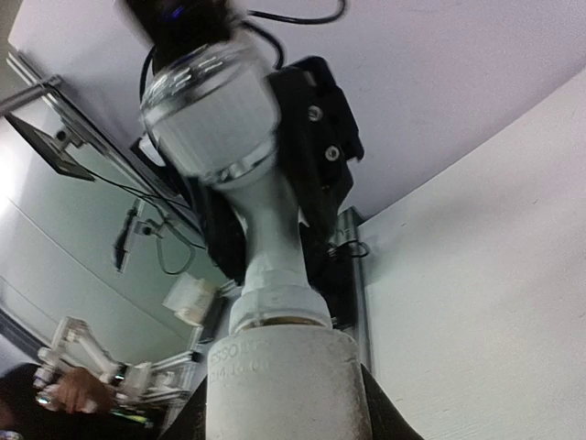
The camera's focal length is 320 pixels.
Depth ordering question: the white stem located at (286, 371) in front of pixel (83, 157) relative to the camera? Answer yes or no.
Answer:
yes
I want to know how far pixel (83, 157) is from the white stem located at (286, 371). In mm, please. Digits only.
Answer:
800
Camera distance of pixel (528, 137)? In mm, please. Digits only.
Answer:
459
Pixel (236, 413) vs pixel (52, 160), which is nearer the lens?
Answer:
pixel (236, 413)
Range to pixel (274, 132)? In mm, please. Digits only.
Answer:
93
Please tell me the depth of pixel (128, 54) as seen from the camera. In mm, please. Digits only.
Answer:
529
Can you measure pixel (236, 413) to pixel (128, 54)? In mm, please. Digits only.
Answer:
681
Tell me the distance between the camera and pixel (506, 130). In mm, please. Digits only.
Answer:
517
